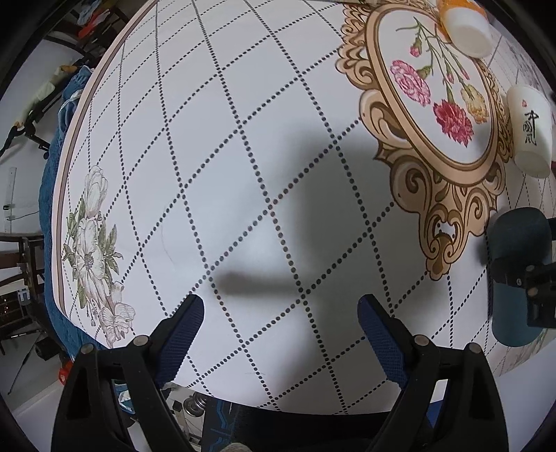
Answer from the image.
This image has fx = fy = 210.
I want to know how far point 184,125 is from the camera.
Options: 107 centimetres | 50 centimetres | 227 centimetres | 24 centimetres
24 centimetres
Can you tell how far point 222,165 is from the camera?
Options: 14 centimetres | 24 centimetres
24 centimetres
Tell me the distance from the viewpoint to point 379,78.
Options: 12 centimetres | 21 centimetres
21 centimetres
Taking depth into account, what's the distance between point 206,274 and point 184,125?
Options: 36 centimetres | 6 centimetres | 20 centimetres | 11 centimetres
20 centimetres
